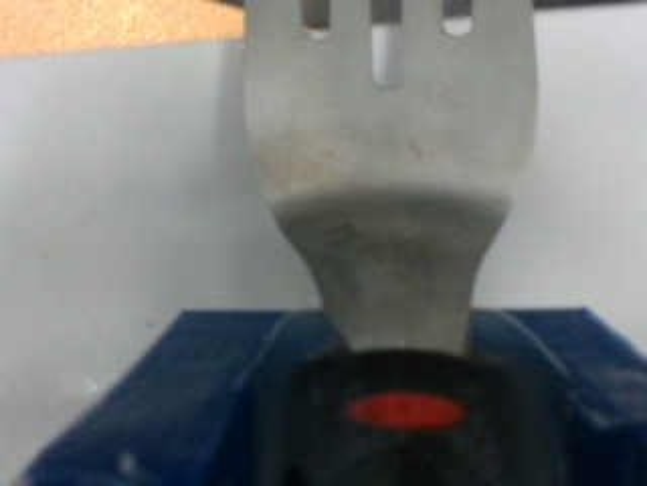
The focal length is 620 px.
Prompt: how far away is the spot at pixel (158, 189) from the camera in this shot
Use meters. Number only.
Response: 0.121

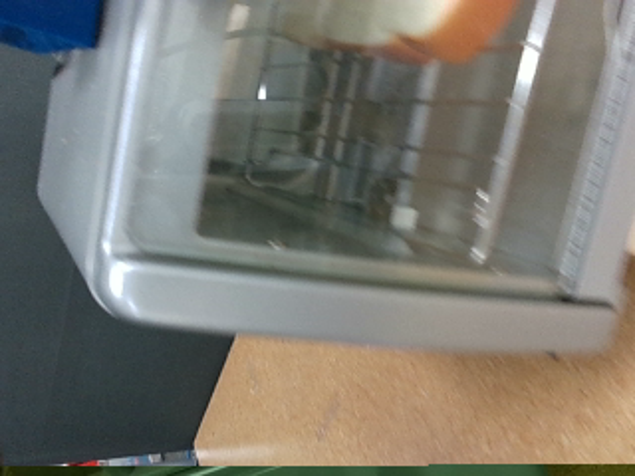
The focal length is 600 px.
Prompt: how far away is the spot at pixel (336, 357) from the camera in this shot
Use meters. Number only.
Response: 0.512

